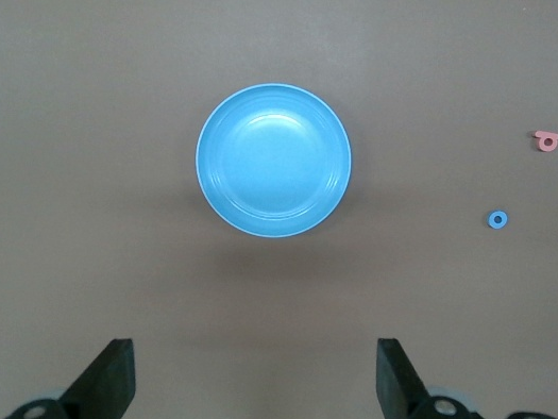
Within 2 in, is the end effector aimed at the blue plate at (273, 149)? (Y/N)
N
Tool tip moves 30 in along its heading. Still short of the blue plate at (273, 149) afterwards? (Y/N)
N
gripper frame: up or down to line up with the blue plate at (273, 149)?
up
